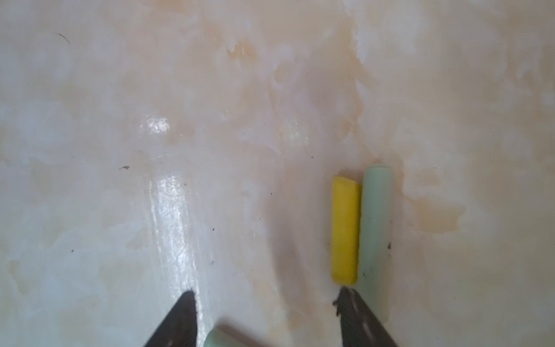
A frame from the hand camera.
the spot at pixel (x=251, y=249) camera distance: 145 millimetres
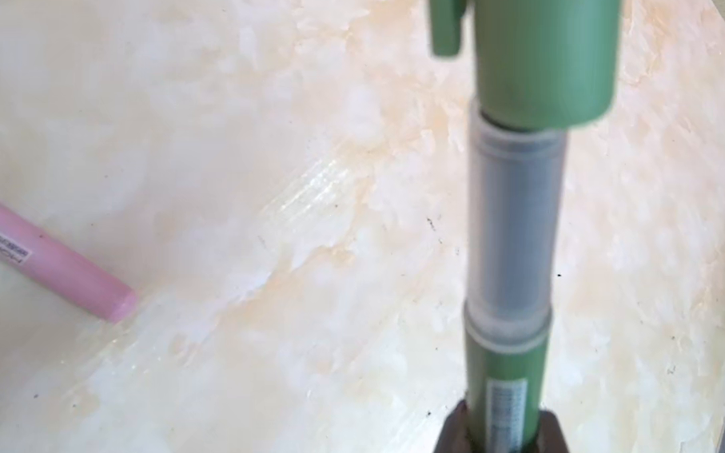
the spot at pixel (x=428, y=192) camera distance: 260 millimetres
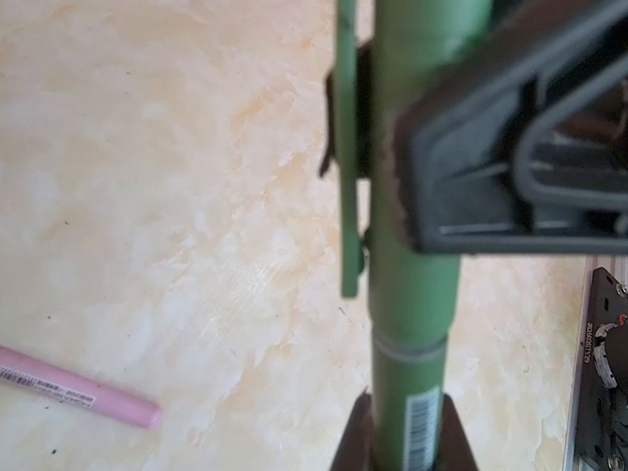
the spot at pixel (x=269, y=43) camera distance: 372 millimetres
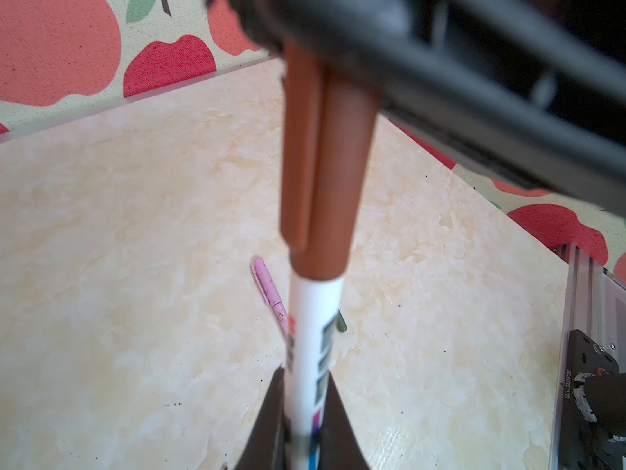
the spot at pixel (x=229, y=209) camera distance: 351 millimetres
